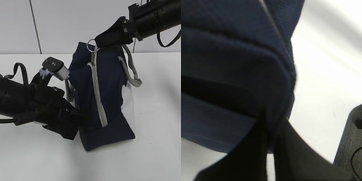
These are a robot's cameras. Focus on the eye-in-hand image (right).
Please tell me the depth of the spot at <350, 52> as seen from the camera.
32.9 centimetres
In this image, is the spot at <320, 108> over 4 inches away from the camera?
yes
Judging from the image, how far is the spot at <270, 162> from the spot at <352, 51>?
23.9 centimetres
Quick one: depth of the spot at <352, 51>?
33.2 centimetres
